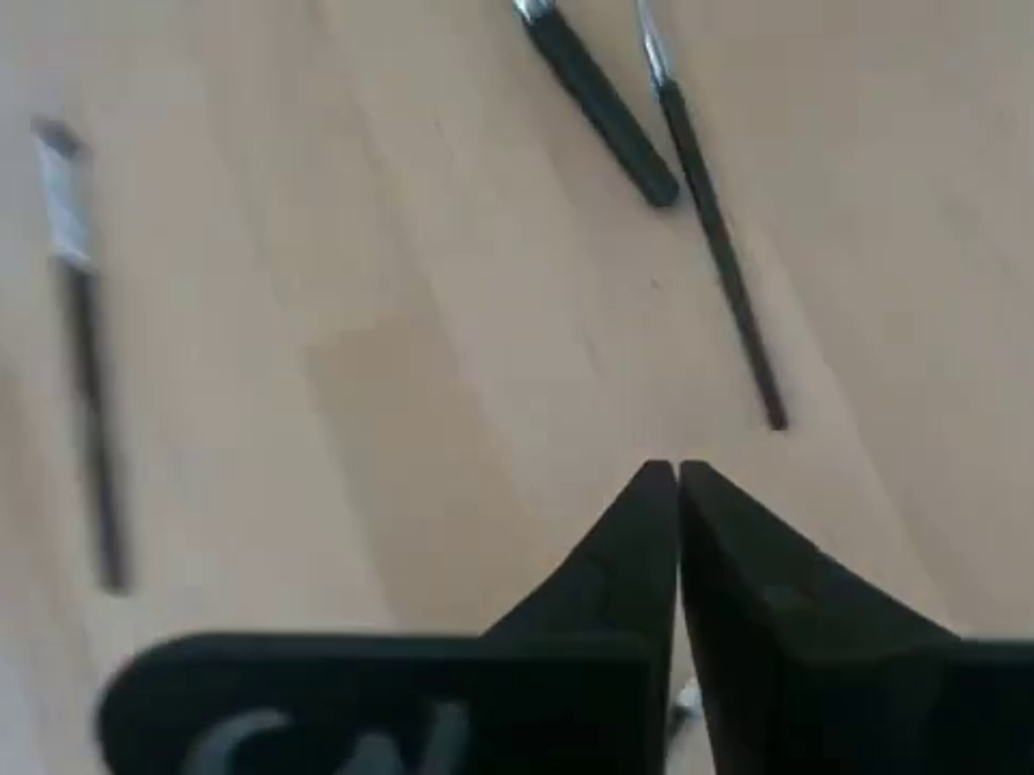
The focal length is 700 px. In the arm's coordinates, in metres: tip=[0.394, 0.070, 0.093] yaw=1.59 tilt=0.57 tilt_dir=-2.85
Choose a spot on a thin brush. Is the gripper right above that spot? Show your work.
Thin brush: pixel (59, 143)
Going straight down, the gripper lands at: (704, 510)
Error right in the picture ≈ -0.210 m
Error up in the picture ≈ 0.120 m
Picture right, in the arm's axes = (cos(yaw), sin(yaw)) = (cos(1.59), sin(1.59)) = (-0.019, 1.000)
Picture up, in the arm's axes = (-sin(yaw), cos(yaw)) = (-1.000, -0.019)
Move = error right × picture right + error up × picture up = -0.210 × (-0.019, 1.000) + 0.120 × (-1.000, -0.019) = (-0.116, -0.212) m
New position = tip + move = (0.394, 0.070) + (-0.116, -0.212) = (0.278, -0.142) m
Length of the move = √((-0.116)² + (-0.212)²) = 0.242 m
Lined up (within 0.02 m)? 0.242 ≥ 0.02, so no
